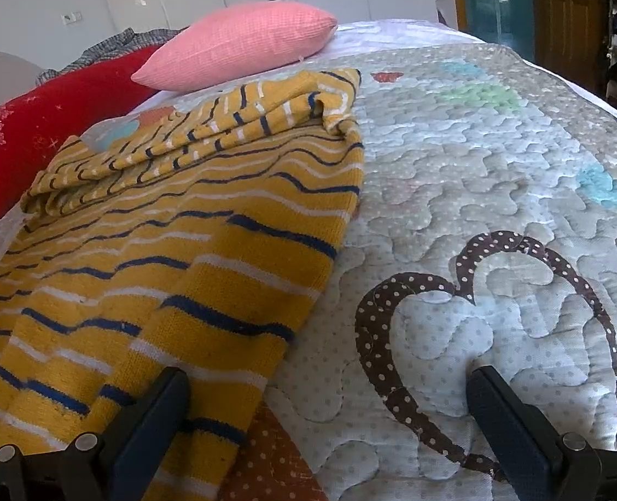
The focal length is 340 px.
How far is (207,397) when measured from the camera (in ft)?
0.318

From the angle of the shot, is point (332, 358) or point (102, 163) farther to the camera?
point (102, 163)

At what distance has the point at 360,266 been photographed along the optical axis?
0.141m

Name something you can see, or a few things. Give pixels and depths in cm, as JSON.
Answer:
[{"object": "quilted bedspread", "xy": [526, 202], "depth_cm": 14.6}, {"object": "pink pillow", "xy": [242, 44], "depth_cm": 51.8}]

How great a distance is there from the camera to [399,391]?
0.096 m

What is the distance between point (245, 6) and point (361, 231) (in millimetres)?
634

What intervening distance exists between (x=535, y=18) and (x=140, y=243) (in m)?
3.353

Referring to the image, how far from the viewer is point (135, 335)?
12.1cm

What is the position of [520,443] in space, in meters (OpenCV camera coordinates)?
(0.051, 0.046, 0.060)

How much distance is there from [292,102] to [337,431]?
0.226 metres

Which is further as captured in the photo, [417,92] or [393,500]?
[417,92]

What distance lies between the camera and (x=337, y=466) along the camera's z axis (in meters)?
0.083

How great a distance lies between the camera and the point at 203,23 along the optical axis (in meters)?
0.542

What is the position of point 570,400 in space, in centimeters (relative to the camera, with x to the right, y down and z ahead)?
(8.3, 4.6, 7.4)

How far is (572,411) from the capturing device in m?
0.072

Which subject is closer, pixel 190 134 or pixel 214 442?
pixel 214 442

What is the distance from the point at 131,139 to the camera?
0.398 metres

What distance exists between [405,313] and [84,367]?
0.128 meters
